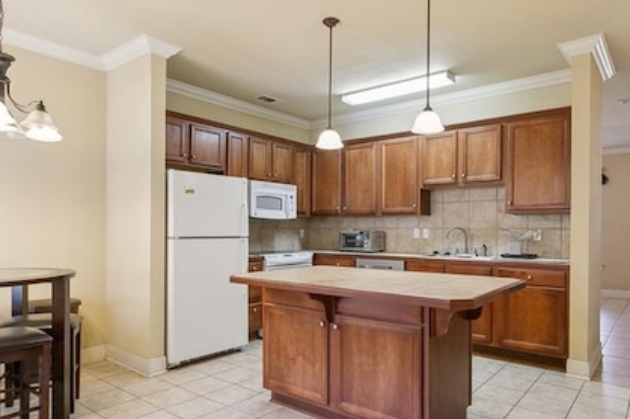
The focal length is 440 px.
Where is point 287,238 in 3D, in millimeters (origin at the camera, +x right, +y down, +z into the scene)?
(-373, 415, 5997)

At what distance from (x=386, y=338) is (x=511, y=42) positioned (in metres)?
2.71

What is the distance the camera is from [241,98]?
5266 mm

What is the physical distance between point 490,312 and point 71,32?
4.34 m

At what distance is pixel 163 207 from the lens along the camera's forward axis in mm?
3791

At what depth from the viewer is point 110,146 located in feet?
13.6

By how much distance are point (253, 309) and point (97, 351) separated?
1.55 m

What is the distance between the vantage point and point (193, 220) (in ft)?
12.9

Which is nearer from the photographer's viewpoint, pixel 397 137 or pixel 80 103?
pixel 80 103

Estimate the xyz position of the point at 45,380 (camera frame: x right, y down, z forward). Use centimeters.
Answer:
(-153, 98, 247)

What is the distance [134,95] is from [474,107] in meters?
3.45

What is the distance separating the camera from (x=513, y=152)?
437 cm

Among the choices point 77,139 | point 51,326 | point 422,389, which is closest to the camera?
point 422,389

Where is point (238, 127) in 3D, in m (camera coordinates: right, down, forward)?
(-0.88, -0.95, 5.23)

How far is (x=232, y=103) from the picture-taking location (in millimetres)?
5305

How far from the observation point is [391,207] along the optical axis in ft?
17.2

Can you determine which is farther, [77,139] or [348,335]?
[77,139]

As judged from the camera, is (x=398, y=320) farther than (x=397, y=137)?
No

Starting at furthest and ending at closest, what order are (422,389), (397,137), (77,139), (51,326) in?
(397,137), (77,139), (51,326), (422,389)

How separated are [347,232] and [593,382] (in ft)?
10.1

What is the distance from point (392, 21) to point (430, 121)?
0.97 m

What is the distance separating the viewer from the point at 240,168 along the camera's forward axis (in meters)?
4.96

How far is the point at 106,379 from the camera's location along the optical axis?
139 inches
